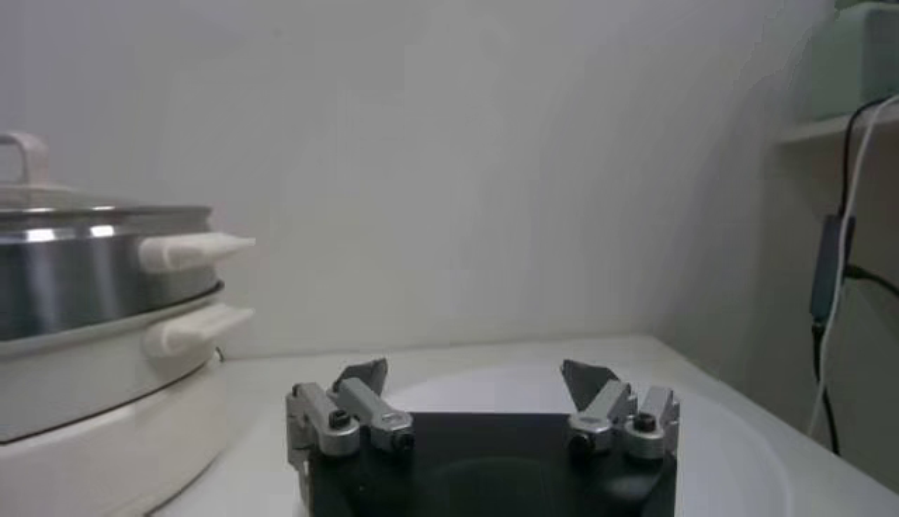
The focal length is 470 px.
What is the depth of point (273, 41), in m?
0.599
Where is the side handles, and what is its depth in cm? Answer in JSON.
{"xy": [197, 250], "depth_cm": 31.1}
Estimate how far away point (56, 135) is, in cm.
61.8
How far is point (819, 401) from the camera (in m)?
0.506
